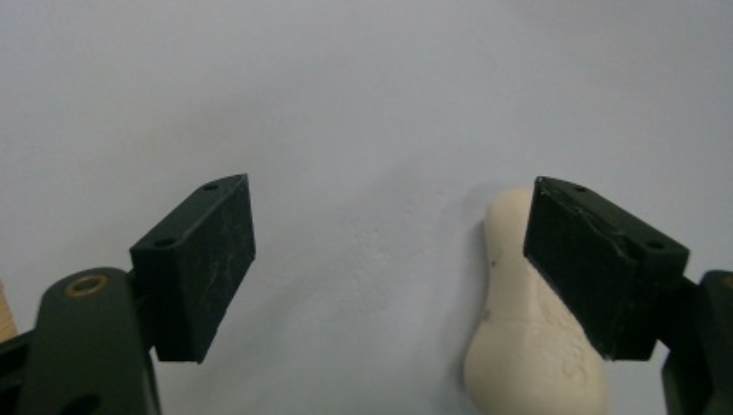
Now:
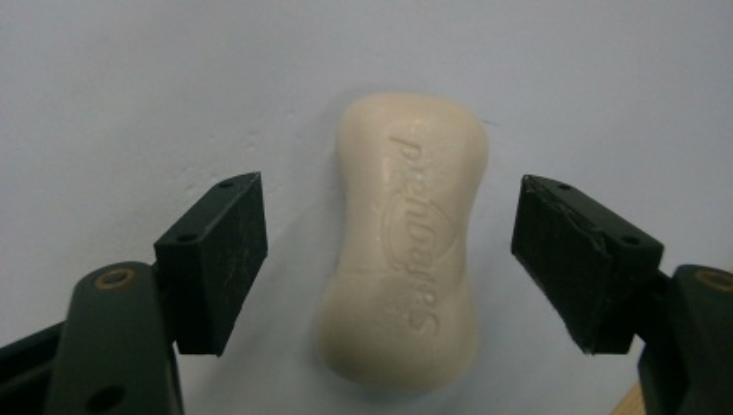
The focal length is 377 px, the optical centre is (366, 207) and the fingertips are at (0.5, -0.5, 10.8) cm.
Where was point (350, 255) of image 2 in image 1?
[504, 306]
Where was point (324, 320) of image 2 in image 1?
[478, 363]
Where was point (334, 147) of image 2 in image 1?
[476, 224]
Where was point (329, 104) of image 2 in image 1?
[470, 191]
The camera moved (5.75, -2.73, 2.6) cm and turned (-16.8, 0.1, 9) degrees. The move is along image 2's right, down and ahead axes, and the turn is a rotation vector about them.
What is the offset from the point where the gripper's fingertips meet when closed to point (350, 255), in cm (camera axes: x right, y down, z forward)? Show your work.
Same point in image 1: (504, 306)
Lens distortion: small
With the camera's turn undone = (504, 306) rotated by (16.8, -0.1, -9) degrees = (505, 172)
Shift in x = 505 - 350 = 155 px
Pixels from centre = 505 - 366 = 139 px
Depth = (focal length * move right - pixels from centre * move ahead) / shift = (377 * 5.75 - 139 * 2.6) / 155 = (2167.75 - 361.4) / 155 = 1806.35 / 155 = 11.7 cm
Right of the camera = (x - centre x) * depth / focal length = (350 - 366) * 11.7 / 377 = -0.5 cm
Down from the camera = (y - centre y) * depth / focal length = (255 - 207) * 11.7 / 377 = 1.5 cm
Offset = (right, down, depth) - fingertips = (-0.5, 1.5, 11.7) - (0.5, -0.5, 10.8) = (-1.0, 2.0, 0.9) cm
Would closing now pinch that exact spot? no
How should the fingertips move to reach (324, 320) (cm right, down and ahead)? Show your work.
Same point in image 1: (478, 363)
Lens distortion: small
With the camera's turn undone = (478, 363) rotated by (16.8, -0.1, -9) degrees = (483, 227)
Shift in x = 483 - 324 = 159 px
Pixels from centre = 483 - 366 = 117 px
Depth = (focal length * move right - pixels from centre * move ahead) / shift = (377 * 5.75 - 117 * 2.6) / 159 = (2167.75 - 304.2) / 159 = 1863.55 / 159 = 11.7 cm
Right of the camera = (x - centre x) * depth / focal length = (324 - 366) * 11.7 / 377 = -1.3 cm
Down from the camera = (y - centre y) * depth / focal length = (320 - 207) * 11.7 / 377 = 3.5 cm
Offset = (right, down, depth) - fingertips = (-1.3, 3.5, 11.7) - (0.5, -0.5, 10.8) = (-1.8, 4.0, 0.9) cm
Would closing now pinch that exact spot? no
